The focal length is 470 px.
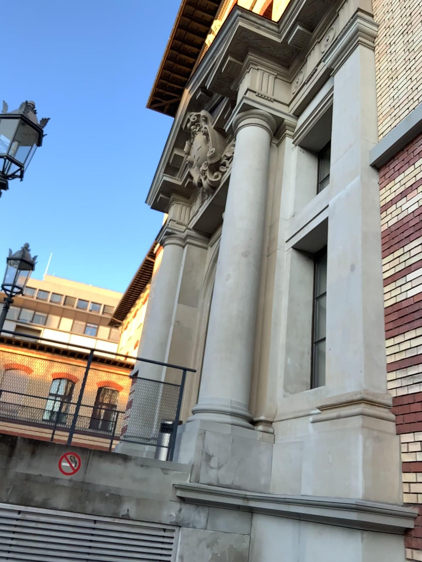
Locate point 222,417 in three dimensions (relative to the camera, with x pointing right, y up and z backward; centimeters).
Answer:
(13, -151, -500)

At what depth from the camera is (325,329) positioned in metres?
4.51

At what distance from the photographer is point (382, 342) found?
396 centimetres

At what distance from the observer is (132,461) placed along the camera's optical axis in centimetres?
449

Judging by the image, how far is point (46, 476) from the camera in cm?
418

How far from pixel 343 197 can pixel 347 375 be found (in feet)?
6.09

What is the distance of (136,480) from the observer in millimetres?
4438

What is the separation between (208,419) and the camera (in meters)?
4.95

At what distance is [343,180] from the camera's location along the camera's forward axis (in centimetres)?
493

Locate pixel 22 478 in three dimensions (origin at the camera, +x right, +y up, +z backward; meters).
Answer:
(-1.64, -1.78, -4.10)

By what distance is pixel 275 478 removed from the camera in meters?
4.57

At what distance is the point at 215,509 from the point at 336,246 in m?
2.86

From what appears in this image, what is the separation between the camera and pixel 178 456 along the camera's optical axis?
471cm

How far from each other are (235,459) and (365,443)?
5.87ft

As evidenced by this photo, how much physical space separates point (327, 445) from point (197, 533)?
1.71 metres

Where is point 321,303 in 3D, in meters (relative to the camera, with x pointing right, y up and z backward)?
(1.13, -0.28, -4.78)

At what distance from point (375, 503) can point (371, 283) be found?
5.85 ft
